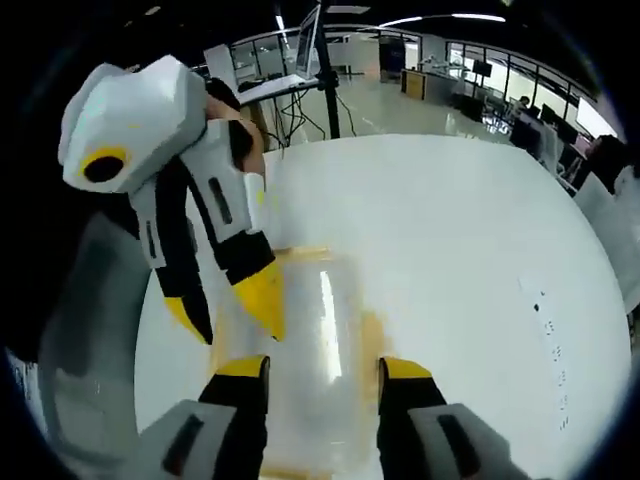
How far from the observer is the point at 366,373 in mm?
178

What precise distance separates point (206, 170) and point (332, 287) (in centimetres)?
18.3

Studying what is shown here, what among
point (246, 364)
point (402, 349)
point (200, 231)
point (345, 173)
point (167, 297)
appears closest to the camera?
point (246, 364)

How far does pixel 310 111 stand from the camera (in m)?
2.749

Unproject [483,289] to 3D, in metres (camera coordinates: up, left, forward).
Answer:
(-0.043, -0.205, 0.206)

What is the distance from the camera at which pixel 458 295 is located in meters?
0.209

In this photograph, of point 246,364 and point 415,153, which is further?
point 415,153

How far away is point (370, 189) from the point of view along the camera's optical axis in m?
0.334

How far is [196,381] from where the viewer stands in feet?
0.595

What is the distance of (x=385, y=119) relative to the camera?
8.094 ft

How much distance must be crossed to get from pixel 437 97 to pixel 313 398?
5031mm

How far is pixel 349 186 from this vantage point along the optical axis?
0.345 meters

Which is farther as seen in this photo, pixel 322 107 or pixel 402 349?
pixel 322 107

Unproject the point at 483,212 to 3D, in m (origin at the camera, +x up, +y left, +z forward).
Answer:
(0.074, -0.282, 0.281)

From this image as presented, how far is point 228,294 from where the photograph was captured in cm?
24.7

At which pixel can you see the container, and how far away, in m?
(318, 340), 0.204 m

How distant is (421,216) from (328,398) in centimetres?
27.0

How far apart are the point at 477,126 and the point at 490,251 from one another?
4098mm
